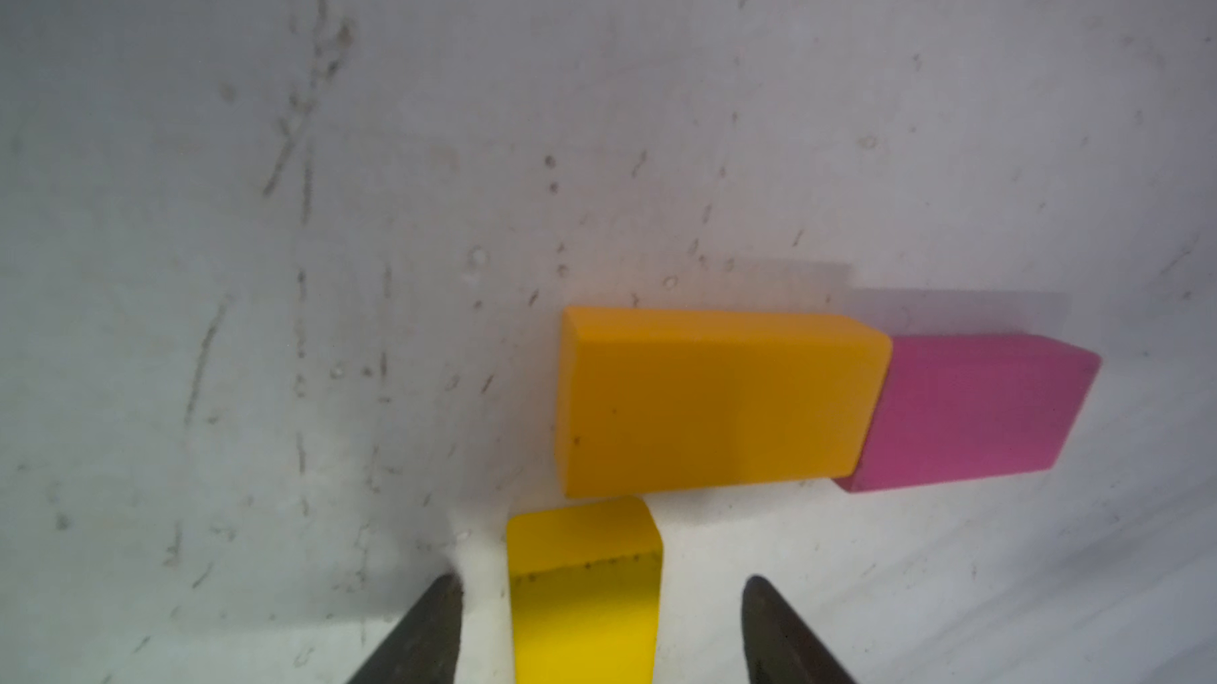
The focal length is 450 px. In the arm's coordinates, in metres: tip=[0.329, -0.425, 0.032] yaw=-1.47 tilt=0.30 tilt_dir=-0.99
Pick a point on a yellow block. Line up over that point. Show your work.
Yellow block: pixel (582, 646)
Spot straight below the gripper: (606, 601)
Offset right in the image ≈ -0.006 m
Offset up in the image ≈ -0.002 m
Image right, in the arm's axes = (cos(yaw), sin(yaw)) = (cos(-1.47), sin(-1.47)) = (0.101, -0.995)
Image up, in the arm's axes = (-sin(yaw), cos(yaw)) = (0.995, 0.101)
Move = offset right × image right + offset up × image up = -0.006 × (0.101, -0.995) + (-0.002) × (0.995, 0.101) = (-0.003, 0.006) m
New position = tip + move = (0.329, -0.425) + (-0.003, 0.006) = (0.326, -0.419) m
Length of the move = √((-0.003)² + 0.006²) = 0.007 m
Already lined up (within 0.02 m)? 0.007 < 0.02, so yes
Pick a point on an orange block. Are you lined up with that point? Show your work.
Orange block: pixel (712, 404)
Spot straight below the gripper: (606, 601)
Offset right in the image ≈ 0.017 m
Offset up in the image ≈ 0.045 m
Image right, in the arm's axes = (cos(yaw), sin(yaw)) = (cos(-1.47), sin(-1.47)) = (0.101, -0.995)
Image up, in the arm's axes = (-sin(yaw), cos(yaw)) = (0.995, 0.101)
Move = offset right × image right + offset up × image up = 0.017 × (0.101, -0.995) + 0.045 × (0.995, 0.101) = (0.046, -0.012) m
New position = tip + move = (0.329, -0.425) + (0.046, -0.012) = (0.375, -0.437) m
Length of the move = √(0.046² + (-0.012)²) = 0.048 m
Lined up (within 0.02 m)? 0.048 ≥ 0.02, so no
